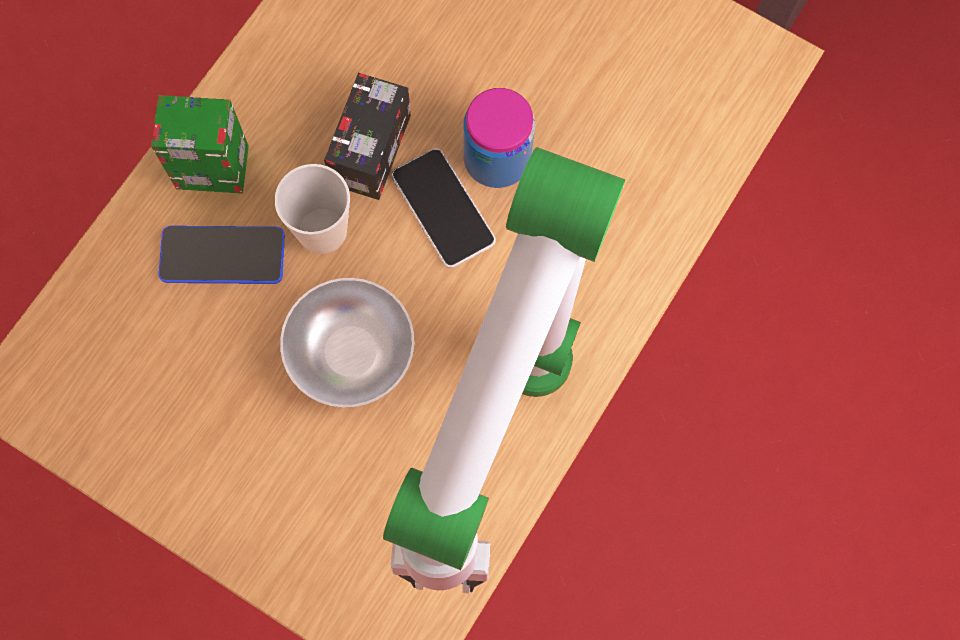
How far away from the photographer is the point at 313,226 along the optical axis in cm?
157.6

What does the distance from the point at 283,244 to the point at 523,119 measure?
1.105ft

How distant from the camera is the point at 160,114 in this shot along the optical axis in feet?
4.832

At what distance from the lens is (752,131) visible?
5.327 feet

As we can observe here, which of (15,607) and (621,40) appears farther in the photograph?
(15,607)

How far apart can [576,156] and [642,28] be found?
0.670 feet

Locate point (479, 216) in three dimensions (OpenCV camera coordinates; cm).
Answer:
(-0.1, -13.0, 157.8)

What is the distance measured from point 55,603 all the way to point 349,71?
1.261m

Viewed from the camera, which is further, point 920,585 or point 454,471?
point 920,585

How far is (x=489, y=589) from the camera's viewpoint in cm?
146.0

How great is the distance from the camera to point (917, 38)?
2682mm

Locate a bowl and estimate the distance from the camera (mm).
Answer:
[347, 342], 1535 mm

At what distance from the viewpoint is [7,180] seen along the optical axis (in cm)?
256.7

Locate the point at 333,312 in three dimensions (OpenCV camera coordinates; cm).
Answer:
(-17.9, -0.9, 153.8)

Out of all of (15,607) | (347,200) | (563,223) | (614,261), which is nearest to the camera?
(563,223)

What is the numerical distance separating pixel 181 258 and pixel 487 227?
0.381 metres

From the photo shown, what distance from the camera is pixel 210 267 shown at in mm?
1555

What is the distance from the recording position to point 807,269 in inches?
99.85
